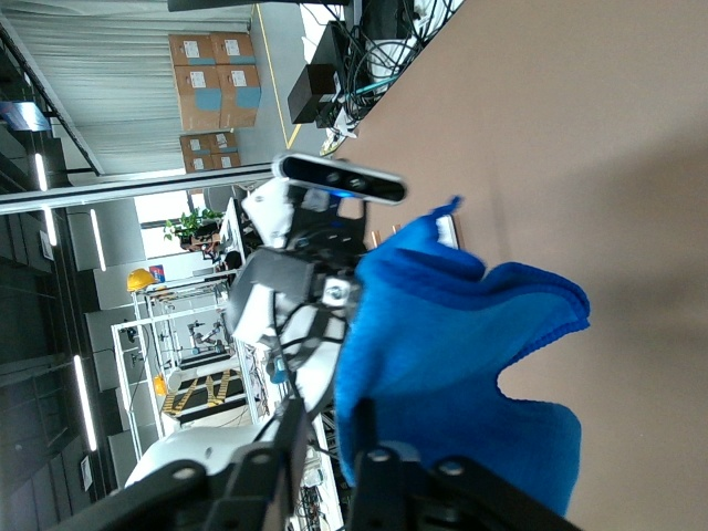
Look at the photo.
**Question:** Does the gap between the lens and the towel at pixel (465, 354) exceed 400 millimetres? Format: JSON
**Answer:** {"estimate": false}

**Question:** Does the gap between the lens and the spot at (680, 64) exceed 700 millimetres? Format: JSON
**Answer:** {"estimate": false}

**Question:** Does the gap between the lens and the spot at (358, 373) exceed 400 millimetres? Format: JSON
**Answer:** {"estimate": false}

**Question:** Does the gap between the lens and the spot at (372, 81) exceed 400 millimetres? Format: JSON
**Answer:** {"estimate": true}

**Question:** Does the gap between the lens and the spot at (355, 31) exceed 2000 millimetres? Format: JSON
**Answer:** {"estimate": false}

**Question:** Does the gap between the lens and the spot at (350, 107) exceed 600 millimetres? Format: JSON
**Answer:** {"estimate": true}

